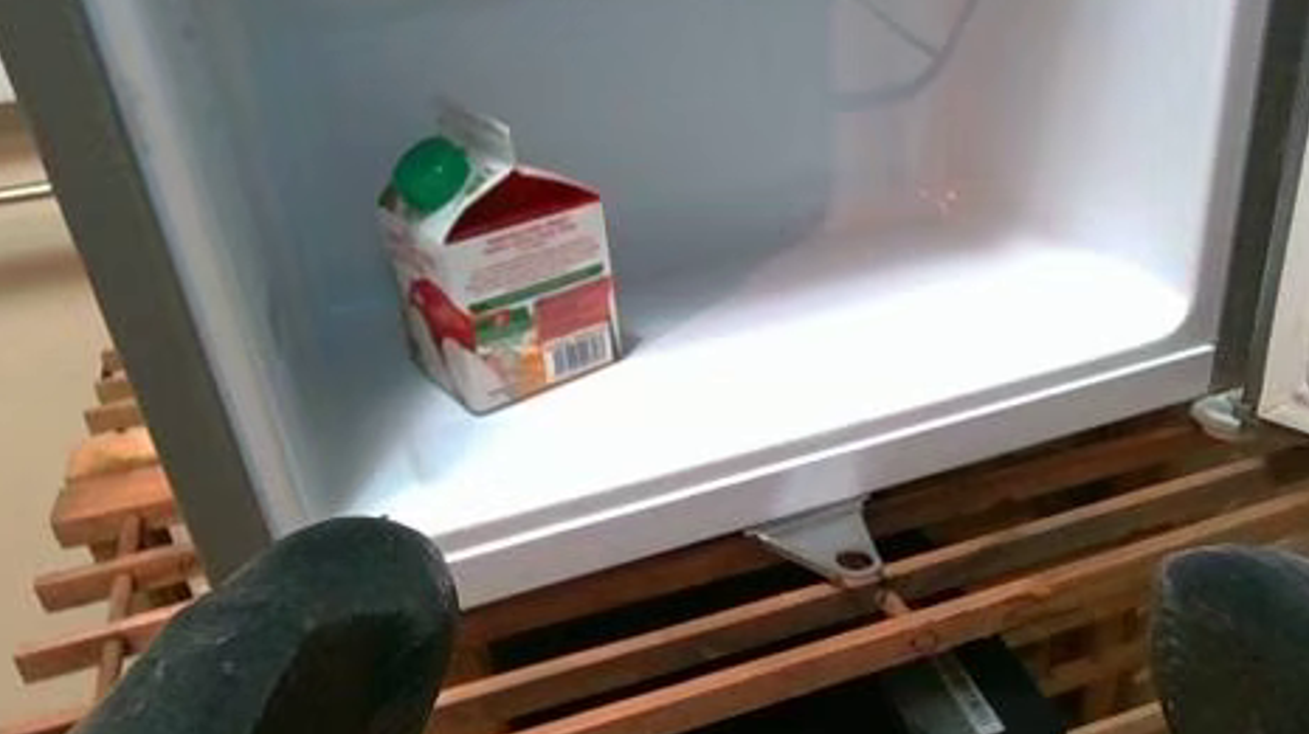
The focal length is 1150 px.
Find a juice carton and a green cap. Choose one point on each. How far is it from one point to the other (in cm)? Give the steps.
Juice carton: pixel (499, 246), depth ≈ 41.9 cm
Green cap: pixel (437, 170), depth ≈ 42.0 cm
Gap across the image ≈ 3.6 cm
Depth gap = 42.0 - 41.9 = 0.1 cm
Total distance = √(gap across the image² + depth gap²) = √(3.6² + 0.1²) = 3.6 cm
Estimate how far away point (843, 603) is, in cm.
40.3
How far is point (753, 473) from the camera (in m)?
0.41
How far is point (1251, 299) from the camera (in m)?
0.44
